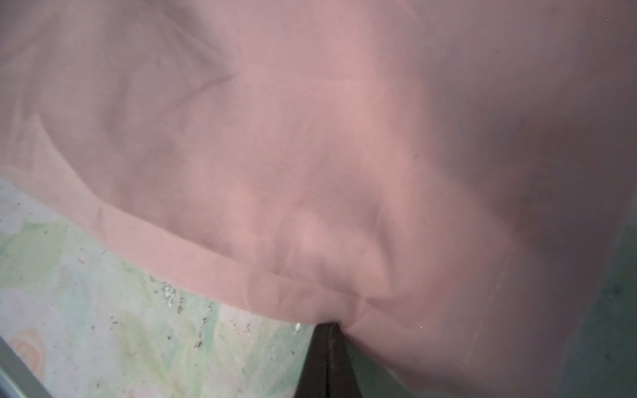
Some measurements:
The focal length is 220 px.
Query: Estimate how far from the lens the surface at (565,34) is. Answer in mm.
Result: 81
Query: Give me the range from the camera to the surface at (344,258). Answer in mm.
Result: 91
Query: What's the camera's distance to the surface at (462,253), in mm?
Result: 87
